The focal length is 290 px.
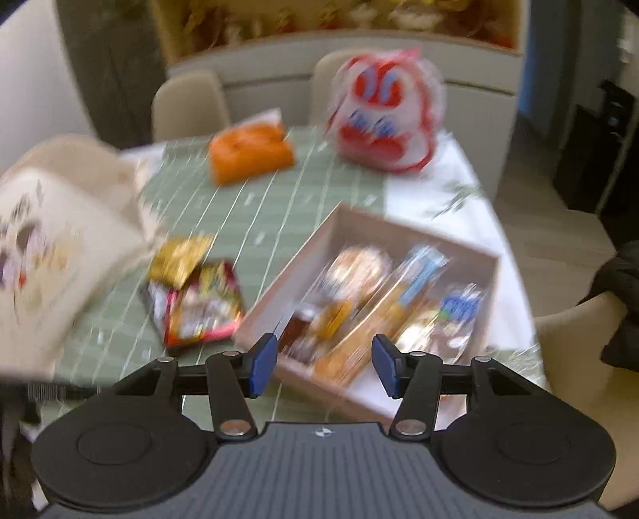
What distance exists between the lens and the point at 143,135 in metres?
1.510

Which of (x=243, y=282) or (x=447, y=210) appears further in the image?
(x=447, y=210)

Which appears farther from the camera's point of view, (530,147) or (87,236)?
(530,147)

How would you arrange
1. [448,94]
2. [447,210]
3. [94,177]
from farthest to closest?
[448,94]
[94,177]
[447,210]

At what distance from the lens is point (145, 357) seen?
0.306 metres

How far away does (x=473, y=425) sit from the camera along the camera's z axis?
52 millimetres

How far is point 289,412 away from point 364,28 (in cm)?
154.1

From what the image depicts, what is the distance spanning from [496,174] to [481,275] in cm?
129.5

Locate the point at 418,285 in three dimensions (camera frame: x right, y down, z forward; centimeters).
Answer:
(9.2, 1.5, 27.8)

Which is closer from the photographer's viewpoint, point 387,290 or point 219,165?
point 387,290

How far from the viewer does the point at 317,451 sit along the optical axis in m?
0.049

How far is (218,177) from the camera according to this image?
508 millimetres

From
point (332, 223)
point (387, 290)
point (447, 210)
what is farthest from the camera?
point (447, 210)

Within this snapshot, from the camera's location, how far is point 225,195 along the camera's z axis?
0.505 metres

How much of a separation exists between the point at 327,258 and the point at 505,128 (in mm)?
1264

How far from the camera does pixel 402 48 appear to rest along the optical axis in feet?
3.132

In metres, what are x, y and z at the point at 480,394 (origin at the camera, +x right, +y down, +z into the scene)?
(0.040, 0.032, 0.064)

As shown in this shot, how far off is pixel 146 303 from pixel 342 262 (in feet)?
0.899

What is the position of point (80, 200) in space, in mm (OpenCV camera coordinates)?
(-384, -108, 344)

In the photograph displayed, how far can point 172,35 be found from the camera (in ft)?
3.503

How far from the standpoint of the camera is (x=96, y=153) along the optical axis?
519 millimetres

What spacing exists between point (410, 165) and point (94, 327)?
0.566m

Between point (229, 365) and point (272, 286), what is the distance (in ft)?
0.649
